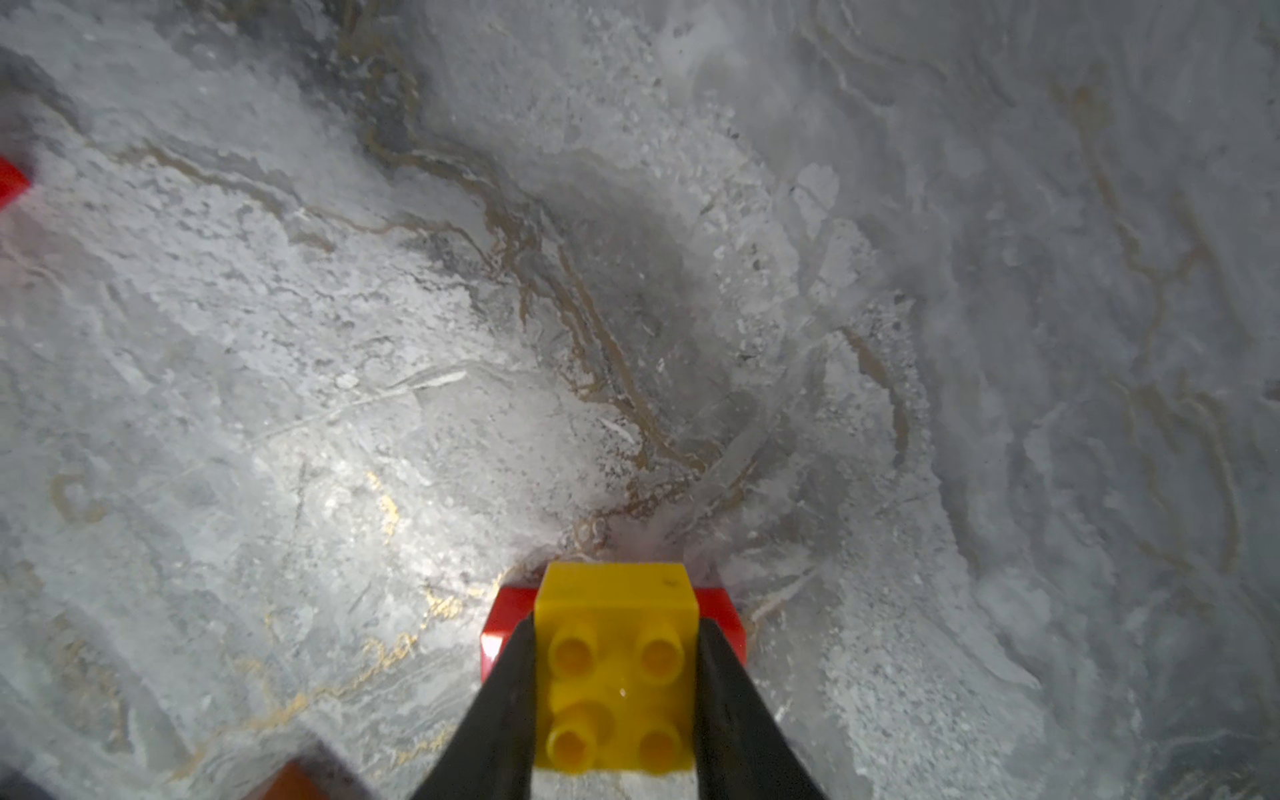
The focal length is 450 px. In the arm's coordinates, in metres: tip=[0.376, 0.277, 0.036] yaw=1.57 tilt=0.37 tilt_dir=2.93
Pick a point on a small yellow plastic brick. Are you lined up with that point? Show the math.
Small yellow plastic brick: at (615, 615)
Where the gripper would land: (623, 646)
Offset right in the image ≈ -0.003 m
Offset up in the image ≈ 0.012 m
Image right, in the arm's axes = (cos(yaw), sin(yaw)) = (cos(1.57), sin(1.57)) = (0.001, 1.000)
Image up, in the arm's axes = (-sin(yaw), cos(yaw)) = (-1.000, 0.001)
Move = offset right × image right + offset up × image up = -0.003 × (0.001, 1.000) + 0.012 × (-1.000, 0.001) = (-0.012, -0.003) m
Goal = tip + move = (0.376, 0.277) + (-0.012, -0.003) = (0.364, 0.274) m
Distance to move = √((-0.012)² + (-0.003)²) = 0.012 m
Lined up (within 0.02 m)? 0.012 < 0.02, so yes
